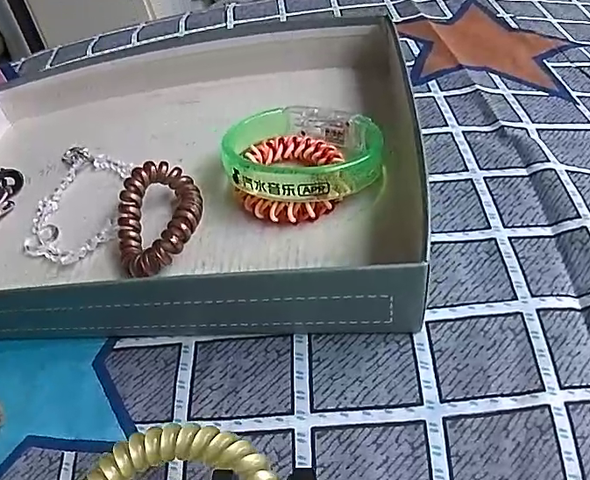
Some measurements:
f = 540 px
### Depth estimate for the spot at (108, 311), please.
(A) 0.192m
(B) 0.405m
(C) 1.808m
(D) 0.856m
(A)

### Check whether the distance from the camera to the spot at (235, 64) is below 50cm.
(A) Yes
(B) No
(A)

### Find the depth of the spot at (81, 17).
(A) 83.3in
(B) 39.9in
(B)

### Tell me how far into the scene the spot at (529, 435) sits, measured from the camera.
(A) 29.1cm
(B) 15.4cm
(B)

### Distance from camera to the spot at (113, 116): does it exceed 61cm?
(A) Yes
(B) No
(B)

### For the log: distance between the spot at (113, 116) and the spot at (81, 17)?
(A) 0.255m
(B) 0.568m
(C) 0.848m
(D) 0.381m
(C)

